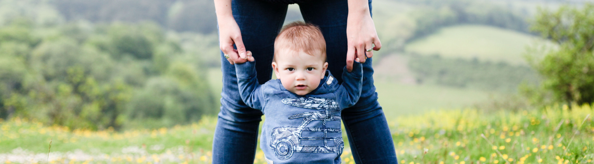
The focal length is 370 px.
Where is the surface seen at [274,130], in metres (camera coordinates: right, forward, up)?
(-0.08, 1.30, -0.17)

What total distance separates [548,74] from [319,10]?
8.81m

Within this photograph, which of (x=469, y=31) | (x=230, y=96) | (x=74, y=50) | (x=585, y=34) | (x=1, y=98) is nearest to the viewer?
(x=230, y=96)

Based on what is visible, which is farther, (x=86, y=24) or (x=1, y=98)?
(x=86, y=24)

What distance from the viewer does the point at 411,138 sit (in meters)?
4.61

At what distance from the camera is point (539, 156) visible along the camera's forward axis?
2055 millimetres

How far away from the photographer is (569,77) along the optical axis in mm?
7840

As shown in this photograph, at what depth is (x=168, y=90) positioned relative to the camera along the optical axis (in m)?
24.9

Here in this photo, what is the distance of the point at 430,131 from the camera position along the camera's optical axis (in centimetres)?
477

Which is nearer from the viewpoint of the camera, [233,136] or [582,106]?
[233,136]

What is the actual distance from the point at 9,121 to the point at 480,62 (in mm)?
33593

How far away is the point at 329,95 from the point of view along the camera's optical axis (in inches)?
52.4

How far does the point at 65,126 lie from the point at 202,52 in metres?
25.6

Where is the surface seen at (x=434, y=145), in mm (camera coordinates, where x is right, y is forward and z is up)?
(1192, 3182, -551)

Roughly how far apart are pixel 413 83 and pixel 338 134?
3197cm

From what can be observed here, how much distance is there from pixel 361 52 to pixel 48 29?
122 feet

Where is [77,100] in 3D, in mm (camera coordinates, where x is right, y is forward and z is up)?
(-11965, 20031, -1021)

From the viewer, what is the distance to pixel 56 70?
74.8ft

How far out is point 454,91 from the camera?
3078 centimetres

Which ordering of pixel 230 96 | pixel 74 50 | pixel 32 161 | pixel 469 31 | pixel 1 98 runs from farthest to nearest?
pixel 469 31
pixel 74 50
pixel 1 98
pixel 32 161
pixel 230 96

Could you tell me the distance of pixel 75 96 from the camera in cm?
2117

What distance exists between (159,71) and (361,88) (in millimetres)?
32814

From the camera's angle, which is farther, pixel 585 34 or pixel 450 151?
pixel 585 34
